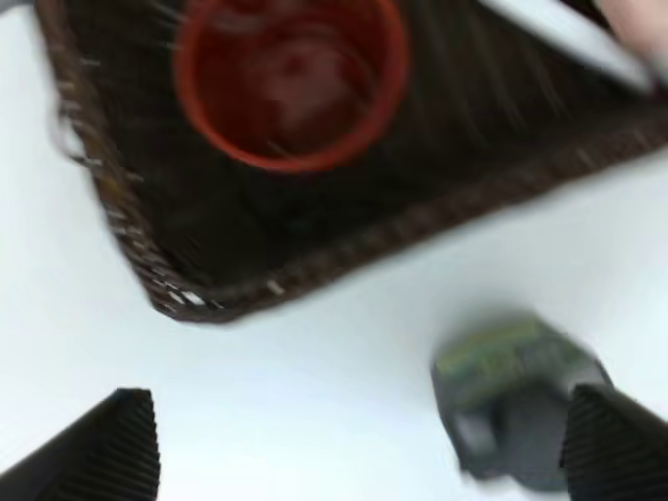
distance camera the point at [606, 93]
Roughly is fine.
Roughly 31 cm.
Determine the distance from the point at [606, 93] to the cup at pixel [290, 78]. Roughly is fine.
Roughly 15 cm.
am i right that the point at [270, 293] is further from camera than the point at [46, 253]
No.
